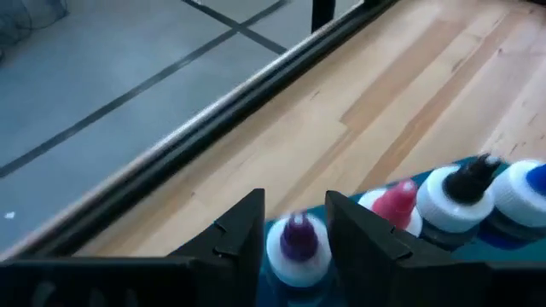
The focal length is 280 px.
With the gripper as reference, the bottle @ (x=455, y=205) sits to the right.
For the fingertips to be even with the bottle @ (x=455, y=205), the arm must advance 1 centimeter.
